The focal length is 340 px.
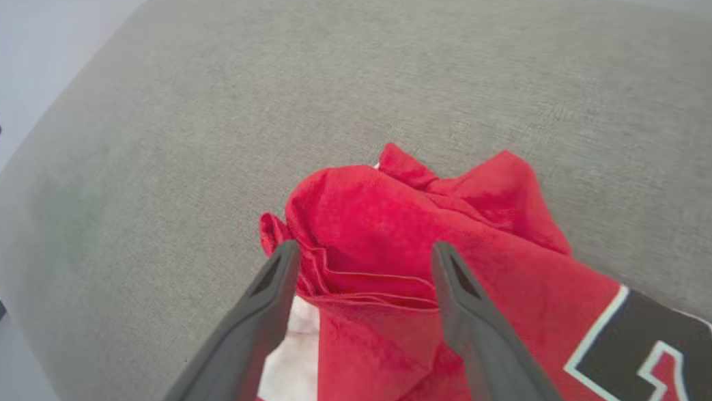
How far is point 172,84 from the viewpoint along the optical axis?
13.65 inches

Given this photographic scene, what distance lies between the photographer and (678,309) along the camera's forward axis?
5.94 inches

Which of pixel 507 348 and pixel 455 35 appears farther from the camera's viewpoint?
pixel 455 35

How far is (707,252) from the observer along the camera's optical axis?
0.156m

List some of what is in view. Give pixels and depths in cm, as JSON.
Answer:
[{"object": "black number", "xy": [648, 357], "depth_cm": 11.6}, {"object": "garment", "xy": [368, 220], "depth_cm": 15.8}]

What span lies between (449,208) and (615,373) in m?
0.086

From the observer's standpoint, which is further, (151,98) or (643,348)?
(151,98)

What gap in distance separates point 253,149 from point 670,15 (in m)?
0.323

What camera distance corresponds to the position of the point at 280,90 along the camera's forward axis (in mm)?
285

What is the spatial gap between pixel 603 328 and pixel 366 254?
96 millimetres

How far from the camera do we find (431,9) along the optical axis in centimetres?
28.6

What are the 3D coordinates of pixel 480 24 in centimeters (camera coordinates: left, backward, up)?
(-9.9, -26.2, 14.1)

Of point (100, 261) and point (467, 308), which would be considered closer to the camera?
point (467, 308)

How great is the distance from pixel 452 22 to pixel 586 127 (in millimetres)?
139

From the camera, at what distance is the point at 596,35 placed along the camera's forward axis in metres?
0.230

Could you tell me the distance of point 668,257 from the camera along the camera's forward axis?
160 millimetres

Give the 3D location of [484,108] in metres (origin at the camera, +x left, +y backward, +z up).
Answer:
(-0.085, -0.221, 0.061)

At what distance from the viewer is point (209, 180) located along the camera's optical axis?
0.269 m
